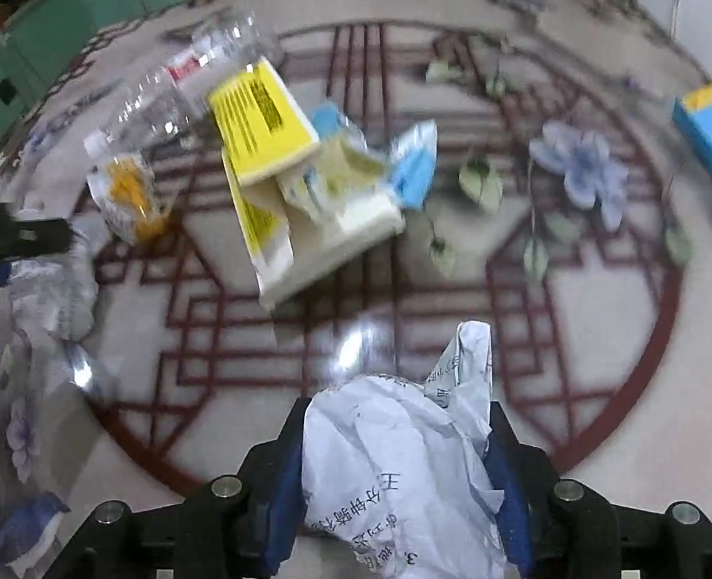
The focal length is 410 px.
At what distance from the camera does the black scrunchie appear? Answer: Not found
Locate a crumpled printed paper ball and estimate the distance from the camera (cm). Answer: column 406, row 494, 8.2cm
